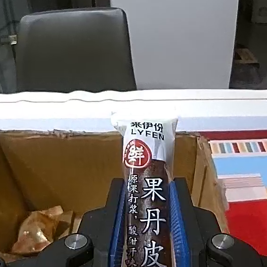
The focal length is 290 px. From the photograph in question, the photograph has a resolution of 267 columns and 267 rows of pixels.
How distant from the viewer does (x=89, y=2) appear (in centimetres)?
132.3

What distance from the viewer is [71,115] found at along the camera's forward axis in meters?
0.589

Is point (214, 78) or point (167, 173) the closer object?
point (167, 173)

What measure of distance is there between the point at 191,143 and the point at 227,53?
1.207 meters

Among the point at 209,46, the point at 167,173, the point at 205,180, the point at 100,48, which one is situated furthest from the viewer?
the point at 209,46

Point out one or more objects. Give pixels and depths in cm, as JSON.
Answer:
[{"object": "gold-wrapped snack", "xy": [43, 228], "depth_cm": 32.5}, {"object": "long dark fruit-leather bar", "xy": [147, 221], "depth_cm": 10.3}, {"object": "tablecloth", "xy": [252, 221], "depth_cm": 36.7}]

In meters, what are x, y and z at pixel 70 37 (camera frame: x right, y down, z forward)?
(-0.198, -0.297, 0.859)

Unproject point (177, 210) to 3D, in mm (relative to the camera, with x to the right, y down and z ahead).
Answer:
(15, 27, 96)

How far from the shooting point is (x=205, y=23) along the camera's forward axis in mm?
1267

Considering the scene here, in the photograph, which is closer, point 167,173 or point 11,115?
point 167,173

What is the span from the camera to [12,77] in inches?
66.64

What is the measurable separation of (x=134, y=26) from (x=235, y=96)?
829mm

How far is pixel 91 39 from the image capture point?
85.4cm

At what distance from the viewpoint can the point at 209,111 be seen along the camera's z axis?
1.887 feet

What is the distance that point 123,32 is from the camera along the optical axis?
0.843 m

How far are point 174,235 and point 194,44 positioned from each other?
1.356 metres

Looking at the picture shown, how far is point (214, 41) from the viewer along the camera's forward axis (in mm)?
1319

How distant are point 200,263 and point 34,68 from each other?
3.024 feet
